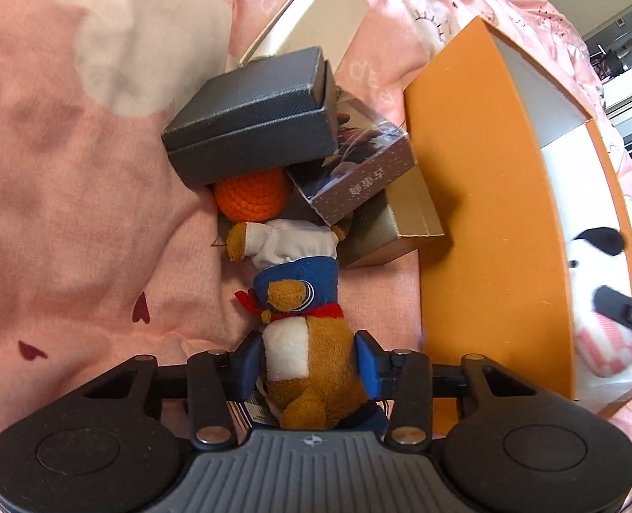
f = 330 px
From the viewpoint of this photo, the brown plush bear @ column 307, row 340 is 0.138 m away.
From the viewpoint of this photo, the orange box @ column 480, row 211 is 0.190 m away.
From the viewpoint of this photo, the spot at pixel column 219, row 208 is 0.176 m away.
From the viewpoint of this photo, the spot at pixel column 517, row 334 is 0.151 m away.
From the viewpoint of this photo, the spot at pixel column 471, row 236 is 0.195 m away.
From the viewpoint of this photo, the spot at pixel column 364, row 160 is 0.148 m away.
